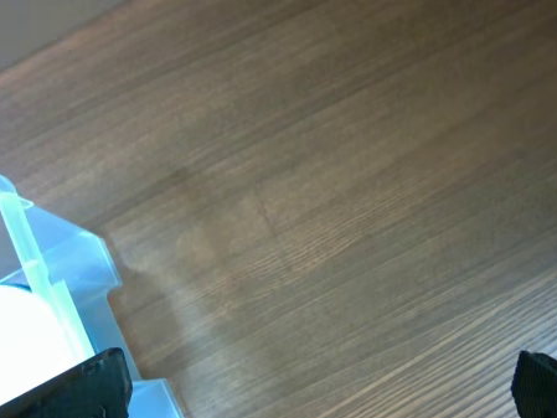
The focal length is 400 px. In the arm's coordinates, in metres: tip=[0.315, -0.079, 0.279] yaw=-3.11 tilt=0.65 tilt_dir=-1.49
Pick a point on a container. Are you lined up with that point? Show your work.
Container: at (27, 261)
Where the gripper would land if lowered straight down: (343, 327)
Gap right in the image ≈ -0.215 m
Gap up in the image ≈ 0.046 m
Image right, in the arm's axes = (cos(yaw), sin(yaw)) = (cos(-3.11), sin(-3.11)) = (-1.000, -0.032)
Image up, in the arm's axes = (-sin(yaw), cos(yaw)) = (0.032, -1.000)
Move = gap right · image right + gap up · image up = -0.215 · (-1.000, -0.032) + 0.046 · (0.032, -1.000) = (0.216, -0.039) m
Goal = tip + move = (0.315, -0.079) + (0.216, -0.039) = (0.531, -0.118) m
Distance to move = √(0.216² + (-0.039)²) = 0.219 m
Lined up (within 0.02 m)? 0.219 ≥ 0.02, so no
